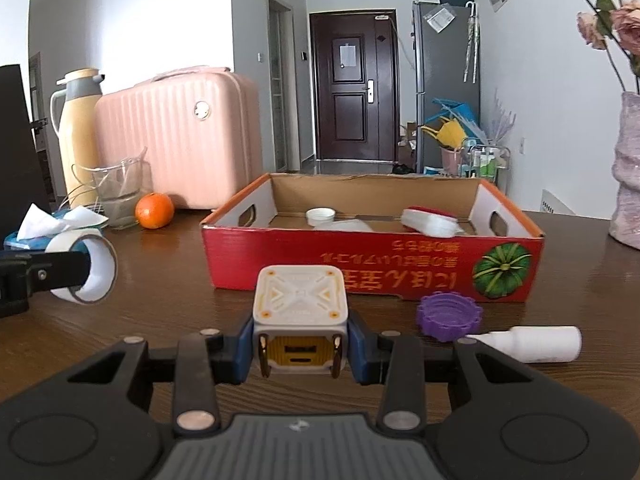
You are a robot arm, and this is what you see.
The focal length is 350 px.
Operator: Printed on a clear overhead transparency and flipped over, which side of the cream cube gadget would the white bottle seen at 528,344 show up on, right or left?
Robot: left
Operator: Would the white bottle seen at 528,344 have to shift left in the image to move horizontally toward the cream cube gadget?
Robot: yes
Operator: A hand reaching in from which edge of the photo is more likely to knock the red cardboard box seen at 496,259, right or left?
Robot: right
Operator: Is a left pan the correct fix for the purple cap seen at 447,317 being off-centre?
Robot: no
